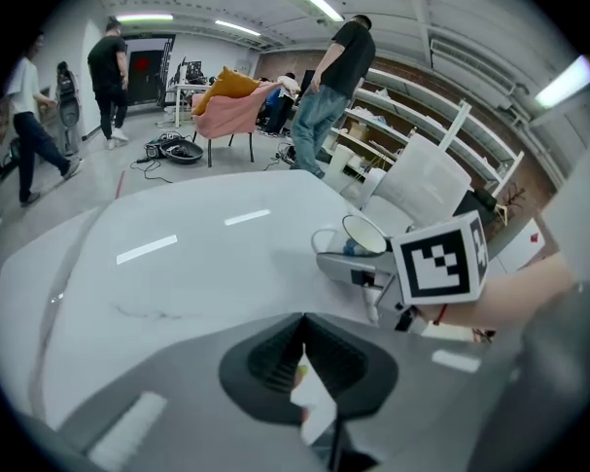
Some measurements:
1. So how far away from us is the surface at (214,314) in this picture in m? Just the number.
0.153
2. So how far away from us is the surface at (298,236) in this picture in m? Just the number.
0.291
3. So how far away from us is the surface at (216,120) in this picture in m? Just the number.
0.962
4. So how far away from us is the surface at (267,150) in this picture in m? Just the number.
1.948
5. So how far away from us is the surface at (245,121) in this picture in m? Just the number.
1.142
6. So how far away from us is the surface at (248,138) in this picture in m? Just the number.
2.110
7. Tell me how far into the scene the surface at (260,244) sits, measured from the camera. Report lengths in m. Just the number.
0.248
